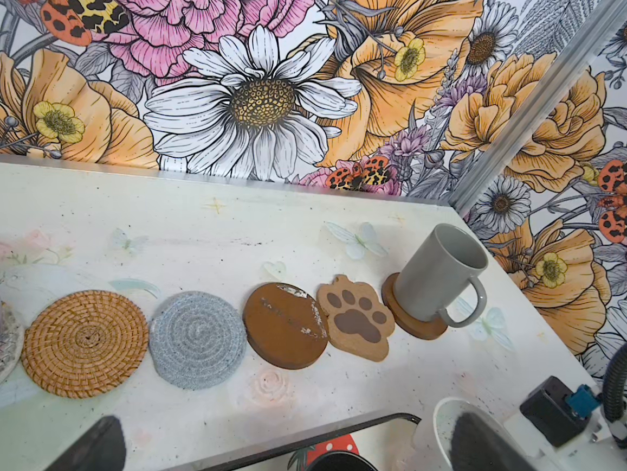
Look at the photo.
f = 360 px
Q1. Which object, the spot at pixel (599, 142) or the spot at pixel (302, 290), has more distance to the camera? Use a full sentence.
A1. Given the spot at pixel (599, 142) and the spot at pixel (302, 290), the farther one from the lens is the spot at pixel (599, 142).

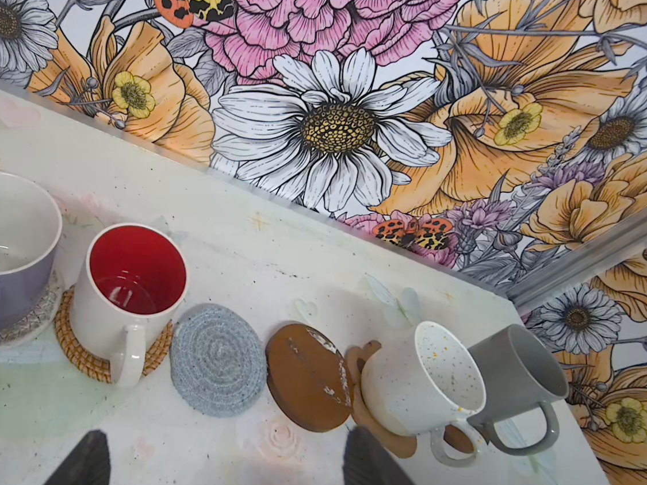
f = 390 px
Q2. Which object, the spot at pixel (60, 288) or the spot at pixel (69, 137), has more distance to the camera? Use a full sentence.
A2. Given the spot at pixel (60, 288) and the spot at pixel (69, 137), the farther one from the lens is the spot at pixel (69, 137).

